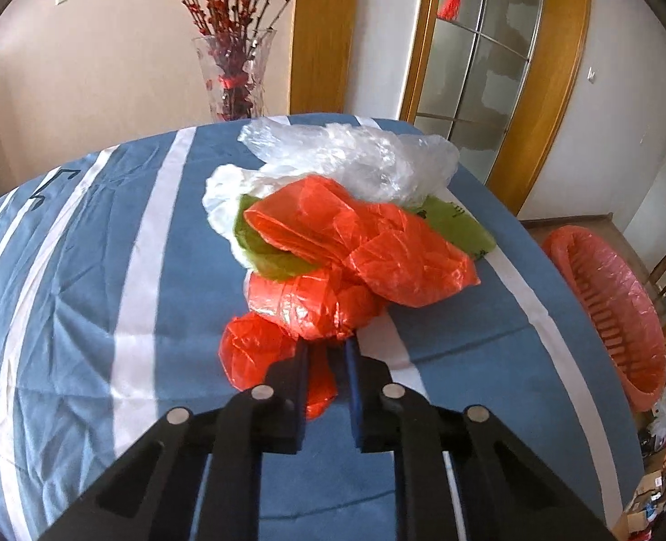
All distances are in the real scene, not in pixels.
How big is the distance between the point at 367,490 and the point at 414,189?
17.1 centimetres

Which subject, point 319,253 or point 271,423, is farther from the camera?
point 319,253

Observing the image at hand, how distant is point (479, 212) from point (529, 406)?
0.19m

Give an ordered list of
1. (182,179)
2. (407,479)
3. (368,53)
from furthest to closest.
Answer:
1. (368,53)
2. (182,179)
3. (407,479)

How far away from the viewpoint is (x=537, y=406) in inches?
4.66

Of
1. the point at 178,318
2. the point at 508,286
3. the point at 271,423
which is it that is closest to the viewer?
the point at 271,423

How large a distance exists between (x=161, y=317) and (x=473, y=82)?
152.2 cm

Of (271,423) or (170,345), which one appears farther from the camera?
(170,345)

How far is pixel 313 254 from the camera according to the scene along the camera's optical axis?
120mm

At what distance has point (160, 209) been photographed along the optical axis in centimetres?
19.6

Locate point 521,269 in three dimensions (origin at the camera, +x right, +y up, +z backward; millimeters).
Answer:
(160, 1, -196)

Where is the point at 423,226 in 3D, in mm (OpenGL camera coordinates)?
(49, 24, -145)

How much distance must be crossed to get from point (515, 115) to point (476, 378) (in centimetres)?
171.9

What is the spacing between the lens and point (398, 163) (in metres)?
0.16

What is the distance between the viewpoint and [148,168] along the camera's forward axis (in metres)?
0.24

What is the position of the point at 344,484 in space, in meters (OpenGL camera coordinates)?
(0.005, -0.092, -0.092)

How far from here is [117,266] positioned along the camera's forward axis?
0.15 meters

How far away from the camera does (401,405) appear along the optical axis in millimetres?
71

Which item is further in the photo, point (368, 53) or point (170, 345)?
point (368, 53)

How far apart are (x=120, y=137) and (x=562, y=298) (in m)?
0.98

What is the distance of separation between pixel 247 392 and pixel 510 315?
6.81 inches

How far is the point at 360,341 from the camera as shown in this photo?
14.1 centimetres

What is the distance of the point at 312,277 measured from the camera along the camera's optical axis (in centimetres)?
11.7
